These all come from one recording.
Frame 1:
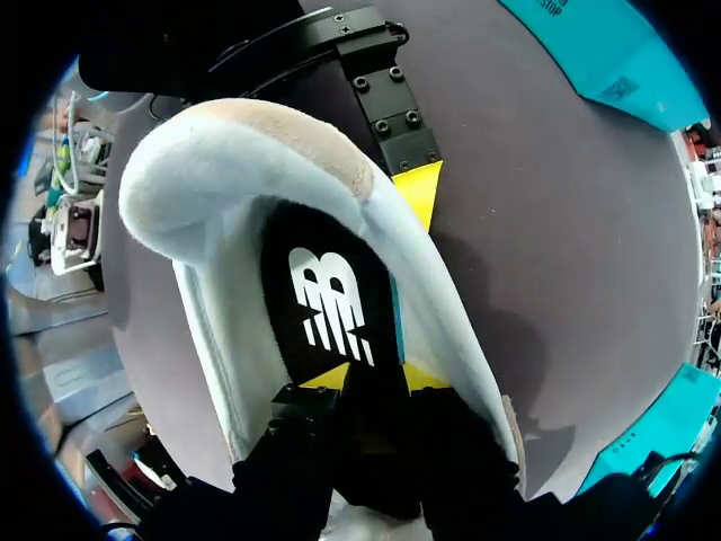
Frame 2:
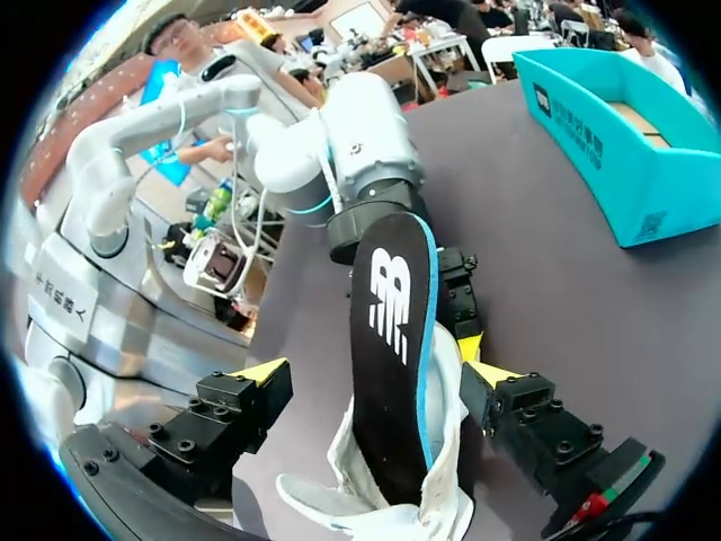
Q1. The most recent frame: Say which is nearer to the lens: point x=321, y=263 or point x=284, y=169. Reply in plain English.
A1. point x=284, y=169

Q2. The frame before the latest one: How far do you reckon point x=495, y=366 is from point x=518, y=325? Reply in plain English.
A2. I'd say 0.032 m.

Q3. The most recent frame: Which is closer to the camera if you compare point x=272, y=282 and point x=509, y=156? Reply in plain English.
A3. Going with point x=509, y=156.

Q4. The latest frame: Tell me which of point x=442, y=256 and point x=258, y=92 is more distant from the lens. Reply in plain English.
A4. The farther one is point x=258, y=92.

